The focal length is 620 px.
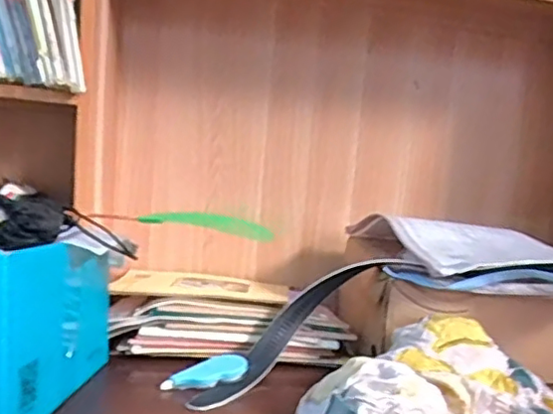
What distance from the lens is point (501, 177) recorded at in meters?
1.219

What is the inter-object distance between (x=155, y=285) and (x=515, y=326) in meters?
0.535

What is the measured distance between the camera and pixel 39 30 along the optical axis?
2.585 feet

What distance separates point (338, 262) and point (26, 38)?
543 mm

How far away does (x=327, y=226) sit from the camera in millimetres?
1042

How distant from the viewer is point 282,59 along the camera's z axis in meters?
1.068

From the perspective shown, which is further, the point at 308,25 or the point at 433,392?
the point at 308,25

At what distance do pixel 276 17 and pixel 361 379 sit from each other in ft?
2.084

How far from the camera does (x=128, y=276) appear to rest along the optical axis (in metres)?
0.998

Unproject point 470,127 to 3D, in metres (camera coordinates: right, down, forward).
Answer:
(0.374, -0.153, 1.163)

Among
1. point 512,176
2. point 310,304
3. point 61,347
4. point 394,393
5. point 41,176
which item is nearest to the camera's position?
point 394,393

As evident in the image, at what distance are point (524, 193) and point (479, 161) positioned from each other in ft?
0.410

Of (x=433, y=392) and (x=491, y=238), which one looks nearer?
(x=433, y=392)

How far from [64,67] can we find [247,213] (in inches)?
14.70

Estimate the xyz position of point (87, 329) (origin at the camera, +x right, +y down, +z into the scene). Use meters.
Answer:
(-0.211, 0.141, 0.725)

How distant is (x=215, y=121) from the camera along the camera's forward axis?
3.436 ft

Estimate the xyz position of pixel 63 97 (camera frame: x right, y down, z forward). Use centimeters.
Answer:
(-25.8, -13.1, 82.6)

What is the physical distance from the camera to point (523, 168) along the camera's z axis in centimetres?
119.1

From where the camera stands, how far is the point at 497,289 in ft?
2.483

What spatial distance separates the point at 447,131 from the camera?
46.50 inches

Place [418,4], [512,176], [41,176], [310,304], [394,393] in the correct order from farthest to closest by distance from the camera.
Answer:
[512,176], [41,176], [418,4], [310,304], [394,393]

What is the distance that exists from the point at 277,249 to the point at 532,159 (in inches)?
21.38

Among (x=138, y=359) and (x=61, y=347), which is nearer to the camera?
(x=61, y=347)
